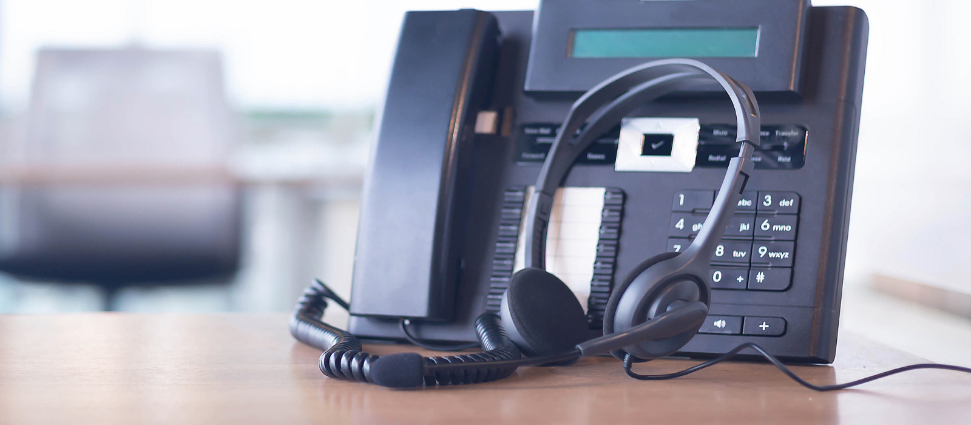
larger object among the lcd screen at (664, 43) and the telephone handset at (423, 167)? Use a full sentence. Between the lcd screen at (664, 43) and the telephone handset at (423, 167), the physically larger object is the telephone handset.
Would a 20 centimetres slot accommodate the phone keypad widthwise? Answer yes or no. Yes.
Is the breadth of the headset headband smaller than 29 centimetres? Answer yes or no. Yes.
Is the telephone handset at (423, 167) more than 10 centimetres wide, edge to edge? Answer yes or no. No.
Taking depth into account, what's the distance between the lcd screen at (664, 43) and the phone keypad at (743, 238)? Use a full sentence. The distance of the lcd screen at (664, 43) from the phone keypad at (743, 238) is about 13.2 centimetres.
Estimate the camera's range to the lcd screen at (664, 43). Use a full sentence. The camera depth at the lcd screen at (664, 43) is 52.7 centimetres.
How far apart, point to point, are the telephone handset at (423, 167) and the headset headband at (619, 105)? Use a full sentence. The segment joining the telephone handset at (423, 167) and the headset headband at (619, 105) has a length of 12.4 centimetres.
